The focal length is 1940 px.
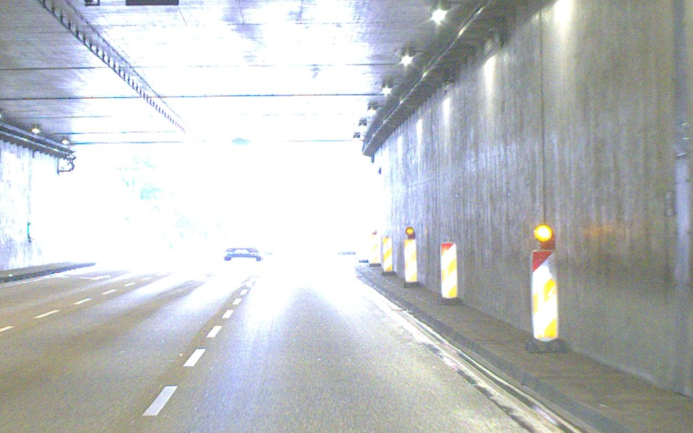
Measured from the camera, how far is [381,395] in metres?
18.0

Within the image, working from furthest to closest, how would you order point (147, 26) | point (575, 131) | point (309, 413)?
point (147, 26), point (575, 131), point (309, 413)

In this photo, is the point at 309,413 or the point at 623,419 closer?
the point at 623,419

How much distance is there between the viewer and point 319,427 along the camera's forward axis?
49.1 feet

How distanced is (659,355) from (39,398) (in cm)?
566

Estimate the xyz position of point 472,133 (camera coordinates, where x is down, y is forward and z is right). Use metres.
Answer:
(-1.63, 38.14, 2.48)

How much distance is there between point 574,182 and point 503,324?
5208mm

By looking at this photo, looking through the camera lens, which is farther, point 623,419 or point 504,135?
point 504,135

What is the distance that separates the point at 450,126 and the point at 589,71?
841 inches

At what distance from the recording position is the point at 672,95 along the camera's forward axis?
17.2 metres

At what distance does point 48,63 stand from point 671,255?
27.2 metres

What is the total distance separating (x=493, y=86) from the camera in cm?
3347

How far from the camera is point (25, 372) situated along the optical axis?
20062mm

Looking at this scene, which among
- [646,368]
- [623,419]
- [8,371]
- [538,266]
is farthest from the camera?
[538,266]

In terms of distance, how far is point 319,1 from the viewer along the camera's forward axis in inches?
1217

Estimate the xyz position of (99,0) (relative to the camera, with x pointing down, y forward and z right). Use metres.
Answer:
(-3.41, 30.82, -3.93)

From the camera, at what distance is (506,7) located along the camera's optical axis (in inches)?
1094

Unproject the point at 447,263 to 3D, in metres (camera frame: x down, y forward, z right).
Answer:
(1.06, 43.99, 2.29)

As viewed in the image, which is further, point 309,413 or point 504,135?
point 504,135

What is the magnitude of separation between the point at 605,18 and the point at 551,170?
4884 millimetres

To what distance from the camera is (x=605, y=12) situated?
21313 mm

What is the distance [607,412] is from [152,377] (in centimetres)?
603

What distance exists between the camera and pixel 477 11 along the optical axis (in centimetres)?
3261
